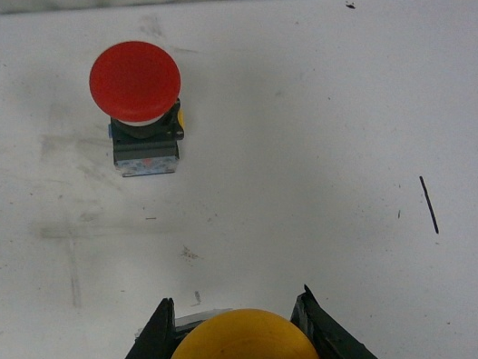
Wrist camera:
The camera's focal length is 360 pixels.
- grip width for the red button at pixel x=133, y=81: 3.7 cm
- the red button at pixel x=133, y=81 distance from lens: 15.2 cm
